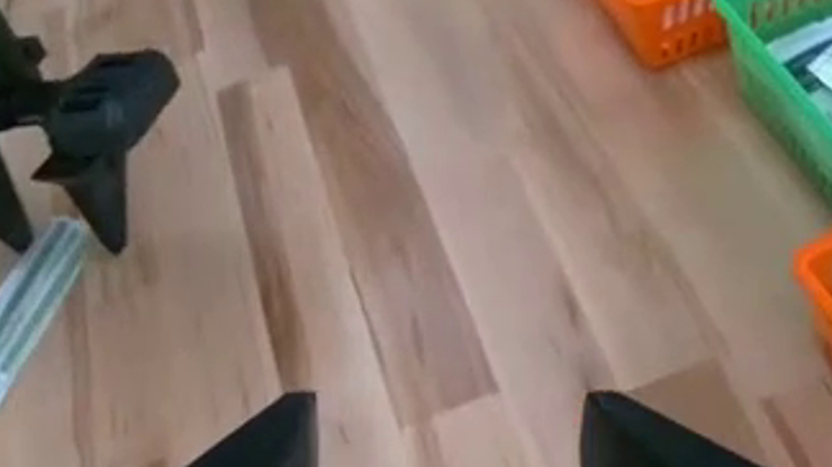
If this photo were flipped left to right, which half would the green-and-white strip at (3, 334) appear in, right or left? right
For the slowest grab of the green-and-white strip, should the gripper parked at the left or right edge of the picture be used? right
